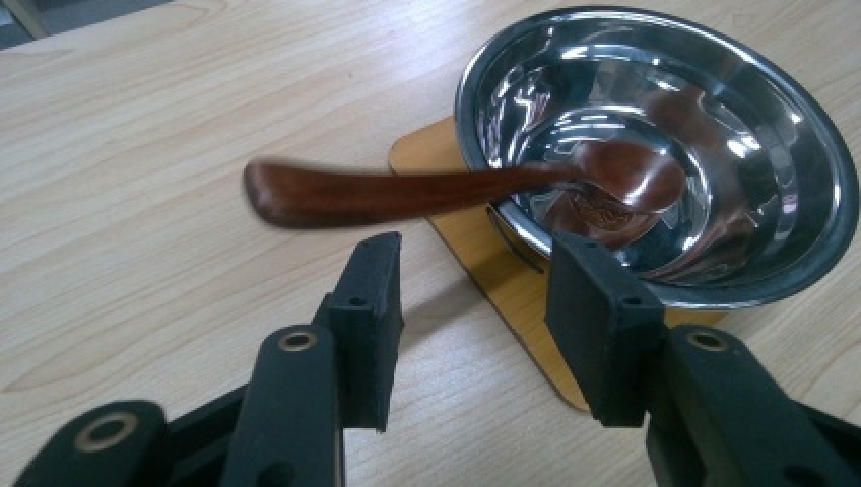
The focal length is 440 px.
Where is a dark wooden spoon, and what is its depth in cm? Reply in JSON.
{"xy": [303, 197], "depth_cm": 8.6}
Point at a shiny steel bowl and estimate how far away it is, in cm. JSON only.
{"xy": [589, 74], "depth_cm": 18.9}
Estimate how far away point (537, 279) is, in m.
0.172
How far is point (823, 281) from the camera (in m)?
0.182
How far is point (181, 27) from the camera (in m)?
0.239
